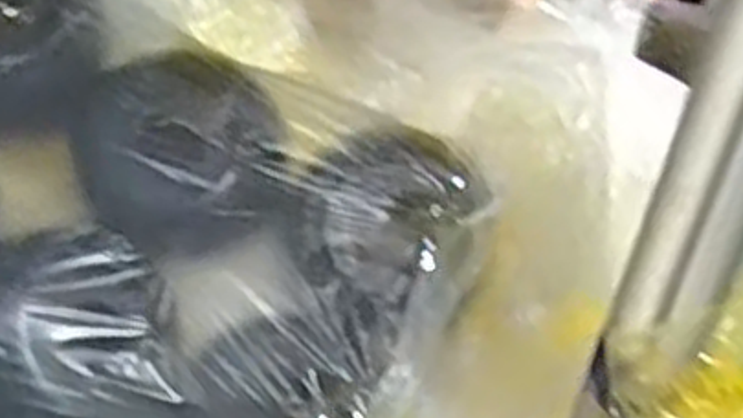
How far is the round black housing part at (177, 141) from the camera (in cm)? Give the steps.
Edge pixels: (71, 153), (284, 153)
Real size ~ 12.7 cm
Apparent size = 284 - 71 = 213 px
Focal length ~ 1180 px
Depth = focal length * real size / apparent size = 1180 * 12.7 / 213 = 70.4 cm
